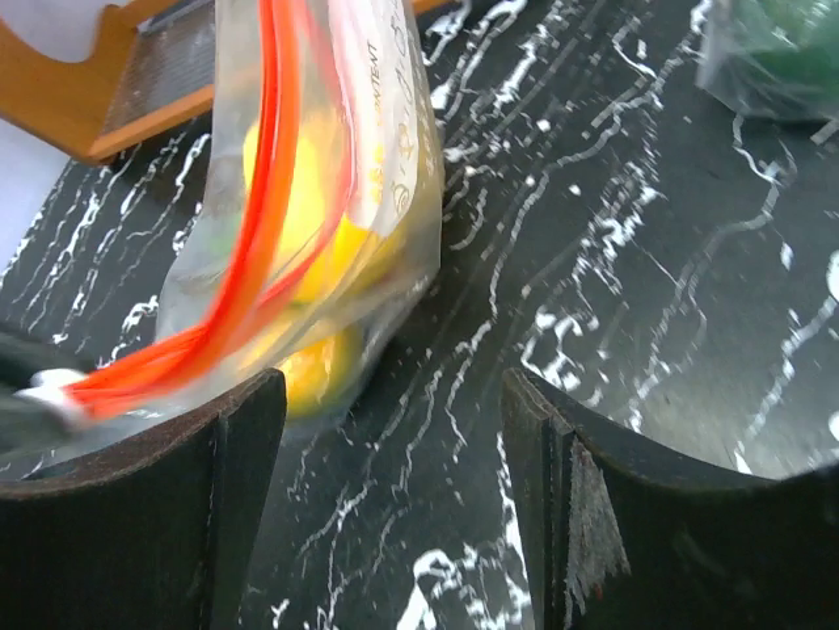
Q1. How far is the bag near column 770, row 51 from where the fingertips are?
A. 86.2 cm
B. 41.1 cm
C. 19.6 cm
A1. C

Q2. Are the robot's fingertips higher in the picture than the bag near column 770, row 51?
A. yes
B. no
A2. B

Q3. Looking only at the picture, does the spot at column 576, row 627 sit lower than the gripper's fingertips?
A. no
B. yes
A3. B

